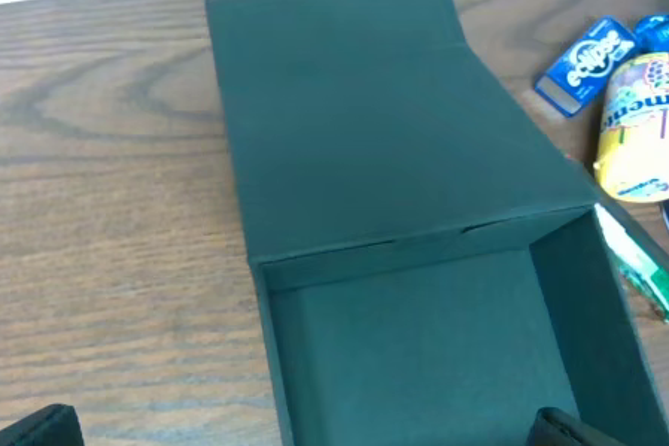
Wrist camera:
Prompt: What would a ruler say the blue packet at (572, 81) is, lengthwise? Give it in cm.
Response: 8 centimeters

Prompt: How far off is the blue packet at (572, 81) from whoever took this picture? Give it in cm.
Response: 36 centimeters

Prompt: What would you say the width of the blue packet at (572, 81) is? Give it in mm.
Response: 39 millimeters

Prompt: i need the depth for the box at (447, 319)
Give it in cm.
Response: 33 centimeters

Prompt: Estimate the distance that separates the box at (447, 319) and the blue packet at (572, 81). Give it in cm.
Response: 21 centimeters

